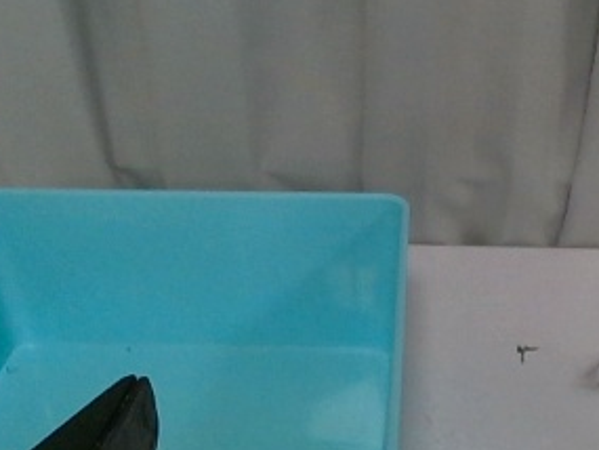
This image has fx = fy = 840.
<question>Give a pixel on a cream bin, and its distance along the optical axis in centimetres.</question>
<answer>cream bin not visible</answer>
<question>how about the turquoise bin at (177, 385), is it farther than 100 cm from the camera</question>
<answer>no</answer>
